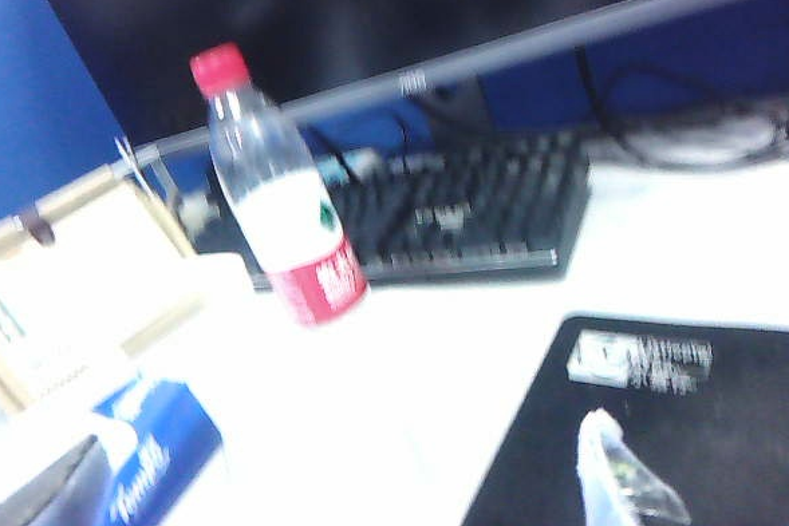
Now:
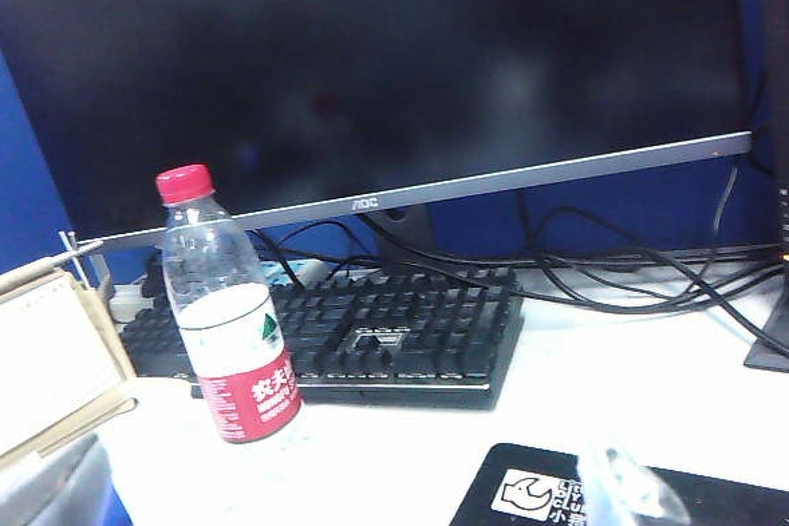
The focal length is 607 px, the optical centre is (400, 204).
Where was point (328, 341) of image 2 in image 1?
[389, 228]
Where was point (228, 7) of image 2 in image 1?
out of view
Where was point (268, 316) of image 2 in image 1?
[324, 204]
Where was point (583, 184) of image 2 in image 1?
[652, 37]
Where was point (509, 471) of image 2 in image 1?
[584, 340]
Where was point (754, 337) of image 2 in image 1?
out of view
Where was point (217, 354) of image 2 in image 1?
[279, 245]
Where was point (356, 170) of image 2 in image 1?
[400, 47]
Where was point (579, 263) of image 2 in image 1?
[651, 125]
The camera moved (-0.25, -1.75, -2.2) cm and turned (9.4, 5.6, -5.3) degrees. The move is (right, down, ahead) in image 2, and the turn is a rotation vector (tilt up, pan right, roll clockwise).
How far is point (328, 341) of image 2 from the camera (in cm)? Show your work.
Match in image 1: (389, 228)
Lens distortion: small
With the camera's turn undone = (389, 228) rotated by (-9.4, -5.6, 5.3) degrees = (322, 326)
Parallax in y = 326 - 341 = -15 px
Pixels from centre = 326 - 204 = 122 px
Depth = (focal length × move down - pixels from centre × move ahead) / parallax = (607 × (-1.75) - 122 × (-2.2)) / (-15) = (-1062.25 - (-268.4)) / (-15) = -793.85 / (-15) = 52.9 cm
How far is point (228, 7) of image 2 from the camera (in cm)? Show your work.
Match in image 1: out of view, so can't triangulate
Depth by eye ≈ 50.9 cm
